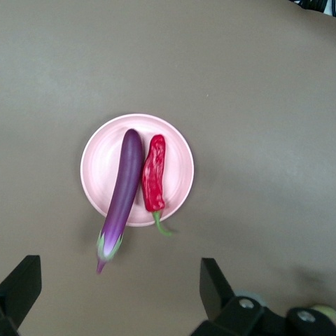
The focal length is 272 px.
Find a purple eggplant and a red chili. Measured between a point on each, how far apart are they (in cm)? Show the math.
Purple eggplant: at (123, 189), depth ≈ 45.4 cm
Red chili: at (153, 174), depth ≈ 46.5 cm
Difference in the image plane ≈ 5.6 cm
Depth difference = 46.5 − 45.4 = 1.1 cm
Straight-line distance = √(difference in the image plane² + depth difference²) = √(5.6² + 1.1²) = 5.7 cm
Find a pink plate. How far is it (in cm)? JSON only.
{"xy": [101, 164], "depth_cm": 49.6}
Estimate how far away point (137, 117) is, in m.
0.467
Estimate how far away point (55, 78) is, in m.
0.482
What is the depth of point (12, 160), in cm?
50.5
